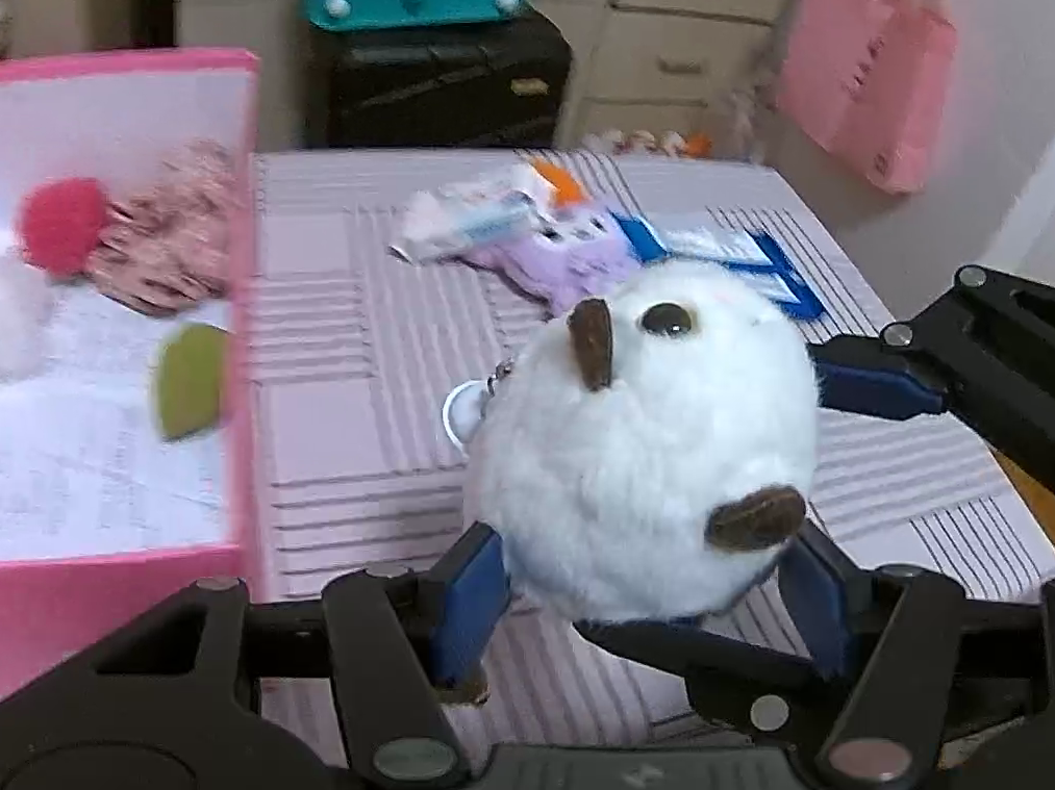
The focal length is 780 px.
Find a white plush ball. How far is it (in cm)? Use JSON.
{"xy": [646, 440], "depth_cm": 13.4}
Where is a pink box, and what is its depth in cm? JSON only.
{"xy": [47, 586], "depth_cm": 15.4}
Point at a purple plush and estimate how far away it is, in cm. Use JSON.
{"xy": [562, 253], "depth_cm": 42.0}
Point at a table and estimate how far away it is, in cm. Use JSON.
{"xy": [349, 378], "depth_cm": 36.0}
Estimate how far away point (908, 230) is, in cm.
113.5
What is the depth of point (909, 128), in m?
1.021
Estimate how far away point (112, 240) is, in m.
0.338
